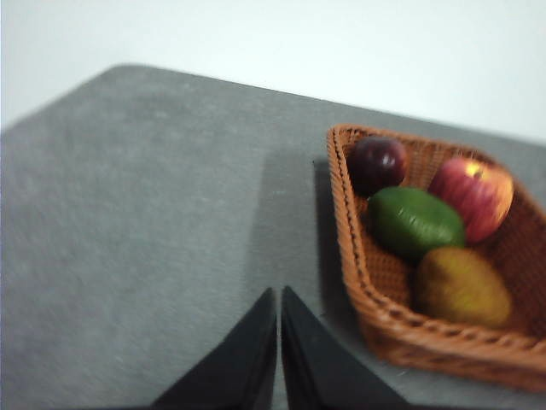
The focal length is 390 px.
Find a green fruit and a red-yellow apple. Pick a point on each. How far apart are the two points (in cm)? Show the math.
Green fruit: at (412, 222), depth: about 30.8 cm
Red-yellow apple: at (479, 188), depth: about 33.6 cm
Difference in the image plane: about 7.2 cm
Depth difference = 33.6 - 30.8 = 2.8 cm
Straight-line distance = sqrt(difference in the image plane^2 + depth difference^2) = sqrt(7.2^2 + 2.8^2) = 7.7 cm
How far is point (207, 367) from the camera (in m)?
0.078
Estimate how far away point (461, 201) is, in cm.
33.9
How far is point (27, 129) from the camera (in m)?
0.411
